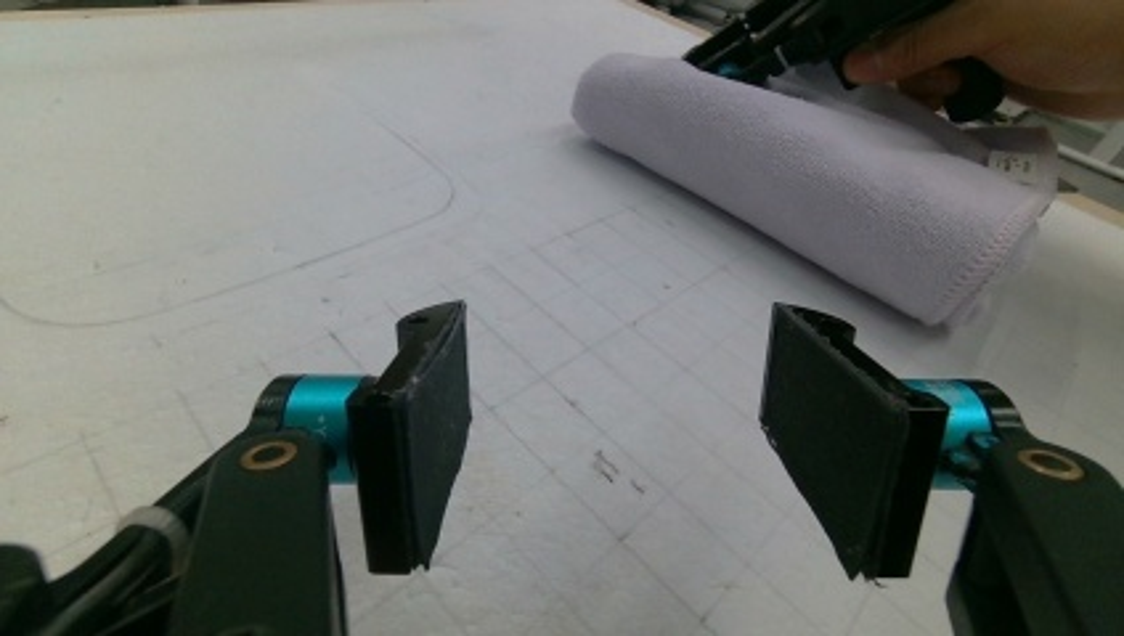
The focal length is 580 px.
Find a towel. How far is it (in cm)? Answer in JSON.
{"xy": [899, 194], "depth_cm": 20.1}
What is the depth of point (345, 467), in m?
0.076
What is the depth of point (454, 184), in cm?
23.4
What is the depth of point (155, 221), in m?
0.184
